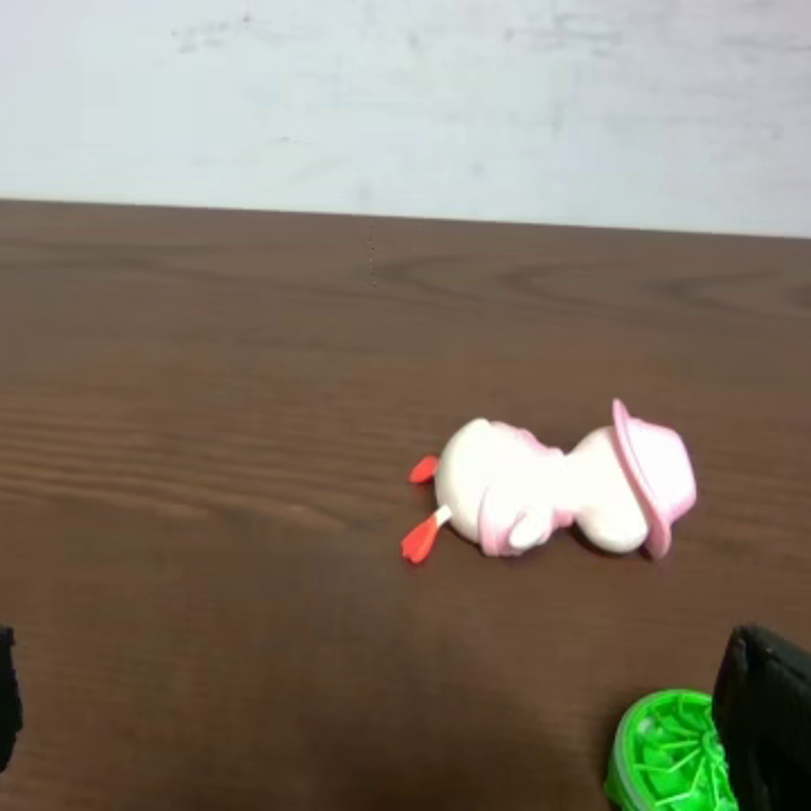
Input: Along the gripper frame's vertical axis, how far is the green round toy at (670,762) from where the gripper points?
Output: It's 0.121 m down in the gripper's frame.
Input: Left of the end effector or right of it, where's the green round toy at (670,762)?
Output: Confirmed: right.
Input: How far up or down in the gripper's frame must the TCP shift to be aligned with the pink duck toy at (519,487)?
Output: You'd move 0.089 m down.
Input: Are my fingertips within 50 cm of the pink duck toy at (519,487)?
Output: Yes
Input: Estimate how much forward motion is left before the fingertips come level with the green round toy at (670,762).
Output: I'd say 0.079 m.
